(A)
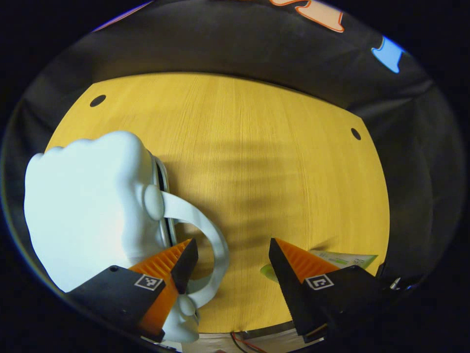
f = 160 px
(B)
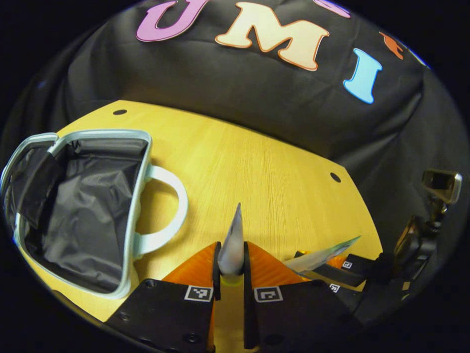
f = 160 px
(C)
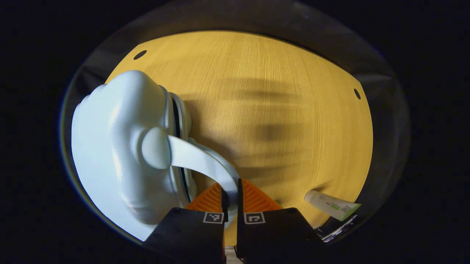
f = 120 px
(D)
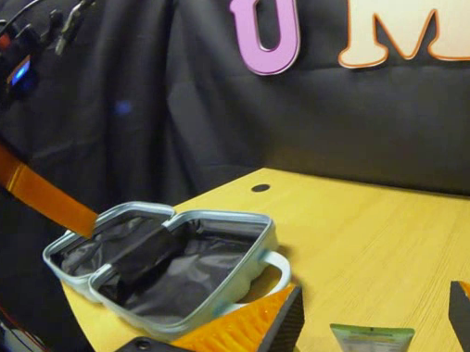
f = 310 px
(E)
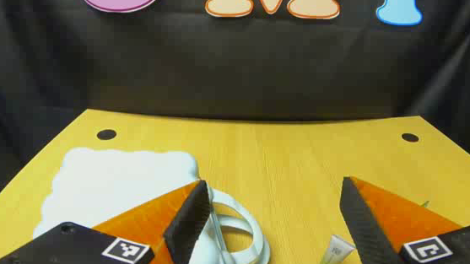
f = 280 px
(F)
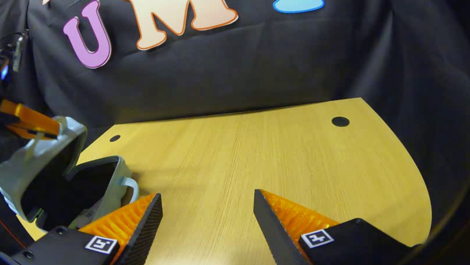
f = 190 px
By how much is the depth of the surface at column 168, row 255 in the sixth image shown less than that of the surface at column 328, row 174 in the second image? 27.5cm
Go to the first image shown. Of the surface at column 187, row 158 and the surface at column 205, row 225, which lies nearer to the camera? The surface at column 205, row 225
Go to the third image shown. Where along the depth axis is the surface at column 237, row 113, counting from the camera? 22.8cm
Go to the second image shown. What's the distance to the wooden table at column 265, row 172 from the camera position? 41.4cm
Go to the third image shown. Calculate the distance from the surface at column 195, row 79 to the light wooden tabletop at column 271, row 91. 17.3cm
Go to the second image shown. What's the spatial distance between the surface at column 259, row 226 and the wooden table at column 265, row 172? 18.3cm
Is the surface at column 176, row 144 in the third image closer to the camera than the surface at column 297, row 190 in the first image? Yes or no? Yes
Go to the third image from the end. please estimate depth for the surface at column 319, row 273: 45.2cm
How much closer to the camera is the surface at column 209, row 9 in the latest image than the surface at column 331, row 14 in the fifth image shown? 14.1cm
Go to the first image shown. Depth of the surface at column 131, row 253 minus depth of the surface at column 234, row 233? -17.8cm
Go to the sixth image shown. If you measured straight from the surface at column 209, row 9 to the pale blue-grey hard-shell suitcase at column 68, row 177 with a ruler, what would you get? 73.3cm
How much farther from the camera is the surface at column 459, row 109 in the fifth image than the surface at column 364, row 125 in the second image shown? 30.4cm
